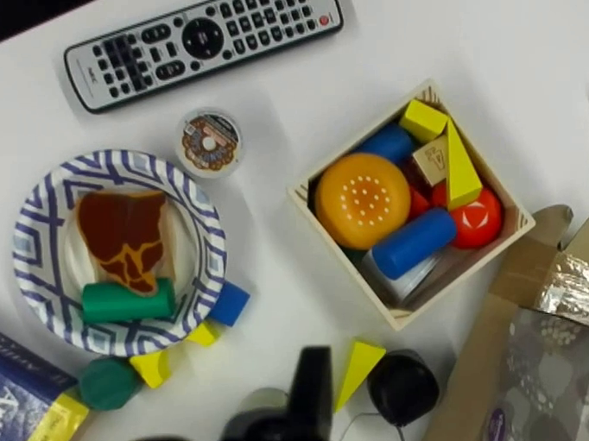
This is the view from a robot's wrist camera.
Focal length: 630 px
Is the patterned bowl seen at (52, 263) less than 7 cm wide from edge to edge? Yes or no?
No

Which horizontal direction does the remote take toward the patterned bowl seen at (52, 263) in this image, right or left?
Left

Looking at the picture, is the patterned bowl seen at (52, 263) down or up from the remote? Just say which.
Down

